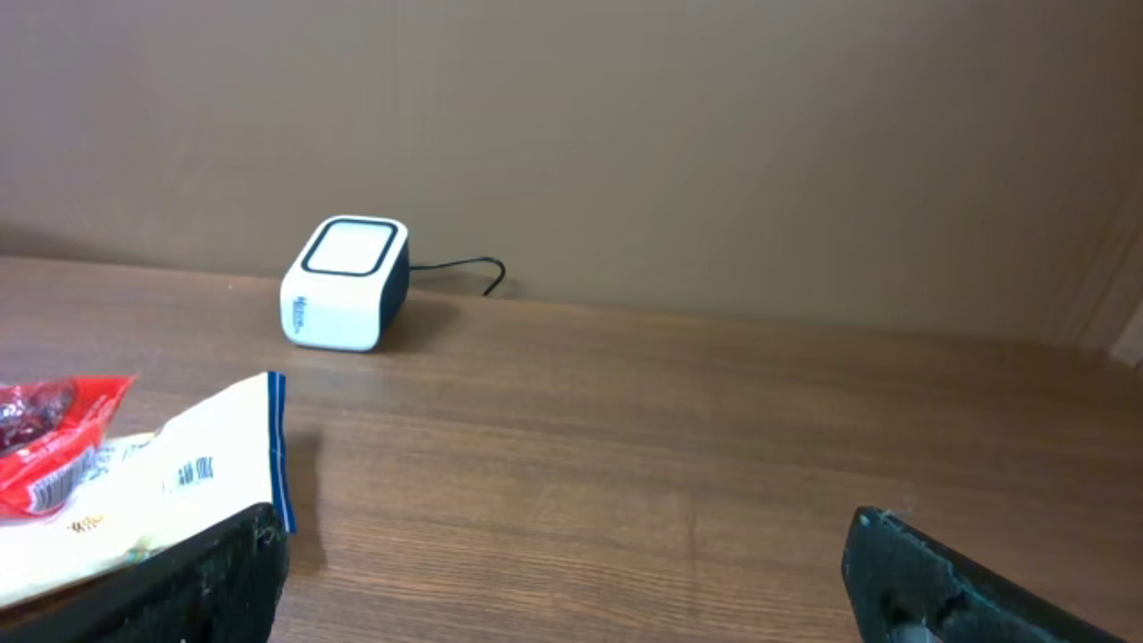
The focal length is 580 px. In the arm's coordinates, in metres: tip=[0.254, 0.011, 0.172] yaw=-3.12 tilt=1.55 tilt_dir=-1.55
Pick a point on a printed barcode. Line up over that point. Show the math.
Printed barcode: pixel (49, 490)
Spot straight below the gripper: below the picture
Offset right in the picture ≈ -0.242 m
Offset up in the picture ≈ 0.142 m
Picture right, in the arm's axes = (cos(yaw), sin(yaw)) = (cos(-3.12), sin(-3.12)) = (-1.000, -0.022)
Picture up, in the arm's axes = (-sin(yaw), cos(yaw)) = (0.022, -1.000)
Move = offset right * picture right + offset up * picture up = -0.242 * (-1.000, -0.022) + 0.142 * (0.022, -1.000) = (0.245, -0.137) m
Goal = tip + move = (0.254, 0.011) + (0.245, -0.137) = (0.499, -0.126) m
Distance to move = sqrt(0.245^2 + (-0.137)^2) = 0.281 m
Lined up before the move (within 0.02 m)? 0.281 >= 0.02, so no
